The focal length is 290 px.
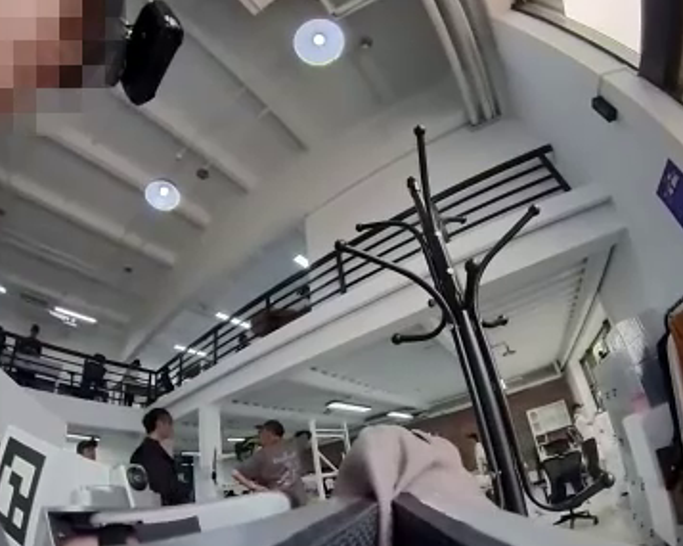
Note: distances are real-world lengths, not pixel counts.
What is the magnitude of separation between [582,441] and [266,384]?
5.62 m

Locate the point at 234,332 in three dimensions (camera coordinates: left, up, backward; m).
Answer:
(1.790, -0.920, -4.674)

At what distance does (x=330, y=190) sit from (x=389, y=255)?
5.557ft

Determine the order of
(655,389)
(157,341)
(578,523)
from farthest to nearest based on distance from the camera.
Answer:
(157,341), (578,523), (655,389)

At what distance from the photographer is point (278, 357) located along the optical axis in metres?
3.23

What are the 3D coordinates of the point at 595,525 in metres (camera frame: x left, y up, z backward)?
(-2.862, -2.694, -1.660)

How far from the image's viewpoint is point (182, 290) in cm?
593.4

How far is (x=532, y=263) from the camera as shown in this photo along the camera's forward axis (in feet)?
6.58

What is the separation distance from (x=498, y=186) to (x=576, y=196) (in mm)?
884

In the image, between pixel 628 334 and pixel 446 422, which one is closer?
pixel 628 334

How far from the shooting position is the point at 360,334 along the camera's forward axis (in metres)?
2.70

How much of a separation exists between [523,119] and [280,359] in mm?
3919

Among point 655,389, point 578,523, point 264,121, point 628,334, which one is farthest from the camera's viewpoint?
point 264,121

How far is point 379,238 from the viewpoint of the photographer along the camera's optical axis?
3.35 metres

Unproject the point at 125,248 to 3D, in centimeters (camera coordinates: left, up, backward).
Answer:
(465.8, 74.5, -582.5)

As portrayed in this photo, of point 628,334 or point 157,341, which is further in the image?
point 157,341

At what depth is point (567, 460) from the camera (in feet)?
7.56

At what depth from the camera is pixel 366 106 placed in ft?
14.29

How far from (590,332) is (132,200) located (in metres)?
8.12

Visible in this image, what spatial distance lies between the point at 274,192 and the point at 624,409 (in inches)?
218.46

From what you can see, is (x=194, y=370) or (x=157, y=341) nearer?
(x=194, y=370)

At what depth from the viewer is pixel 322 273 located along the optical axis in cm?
369.2

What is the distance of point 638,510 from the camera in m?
1.22
